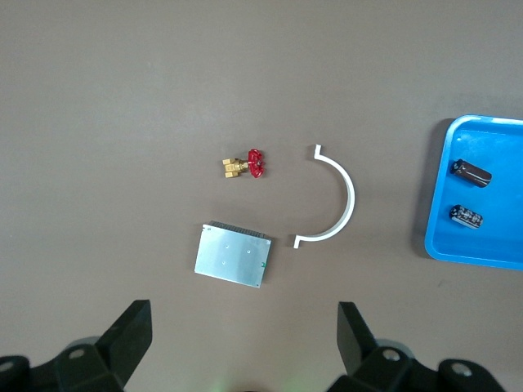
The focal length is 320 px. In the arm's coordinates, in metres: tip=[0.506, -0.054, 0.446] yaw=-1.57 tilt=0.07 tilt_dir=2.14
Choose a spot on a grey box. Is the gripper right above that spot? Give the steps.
Grey box: pixel (233, 253)
Going straight down, the gripper lands at: (273, 201)
Offset right in the picture ~ -0.075 m
Offset up in the picture ~ -0.092 m
Picture right, in the arm's axes = (cos(yaw), sin(yaw)) = (cos(-1.57), sin(-1.57)) = (0.001, -1.000)
Picture up, in the arm's axes = (-sin(yaw), cos(yaw)) = (1.000, 0.001)
Move = offset right * picture right + offset up * picture up = -0.075 * (0.001, -1.000) + (-0.092) * (1.000, 0.001) = (-0.092, 0.075) m
Target = tip + move = (0.506, -0.054) + (-0.092, 0.075) = (0.414, 0.021) m
Length of the move = sqrt((-0.092)**2 + 0.075**2) = 0.119 m
Lined up (within 0.02 m)? 0.119 >= 0.02, so no
